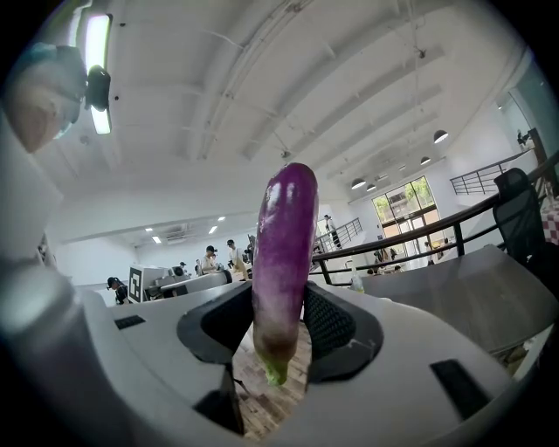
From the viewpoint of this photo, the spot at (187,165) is 2.31 m away.
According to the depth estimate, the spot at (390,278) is 0.82 m from the camera.
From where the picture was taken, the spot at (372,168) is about 6.08 m away.
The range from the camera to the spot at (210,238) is 6.47 m.
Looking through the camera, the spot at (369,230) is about 7.21 m away.
